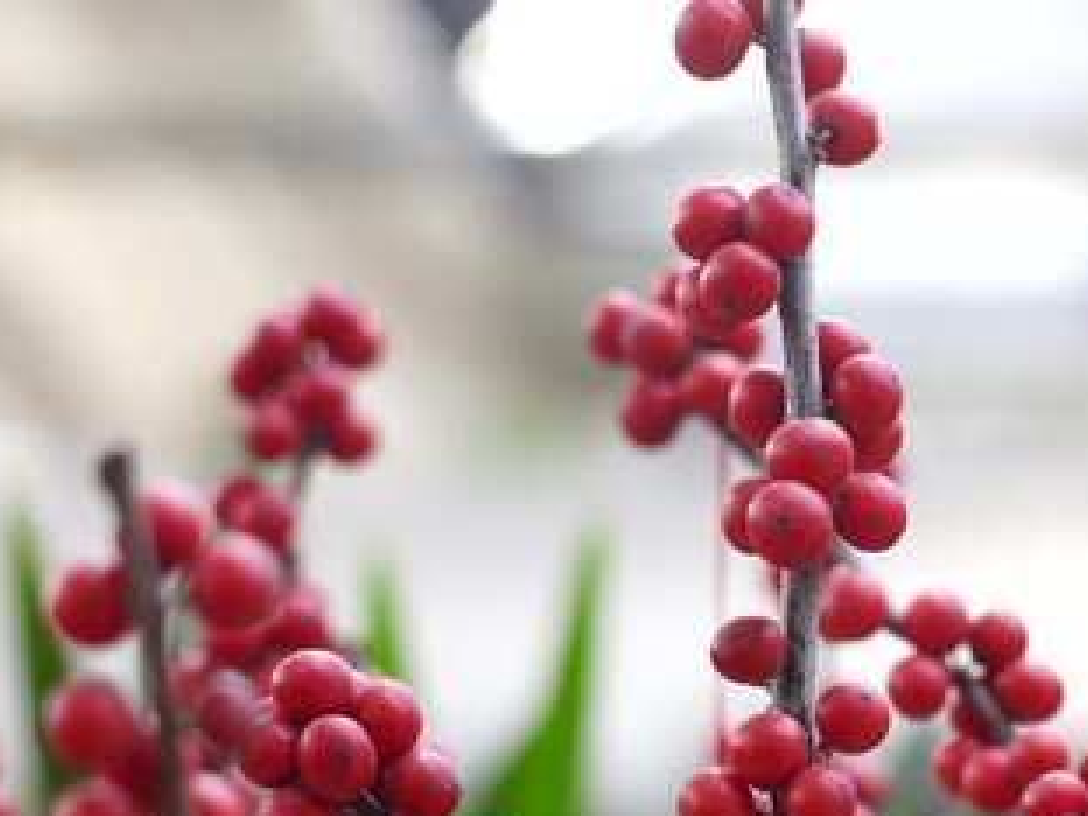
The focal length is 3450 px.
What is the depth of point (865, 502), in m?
0.31
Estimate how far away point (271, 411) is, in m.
0.38
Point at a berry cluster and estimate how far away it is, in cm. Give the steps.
Location: (309, 379)
Edge pixels: (285, 460), (330, 292)
Apparent size = sqrt((330 - 285)^2 + (460 - 292)^2) = 174 px
Actual size: about 1.9 cm
Depth = focal length * actual size / apparent size = 3450 * 1.9 / 174 = 37.7 cm
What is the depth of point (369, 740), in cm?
29.6
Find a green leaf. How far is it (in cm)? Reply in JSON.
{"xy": [47, 765], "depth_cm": 45.4}
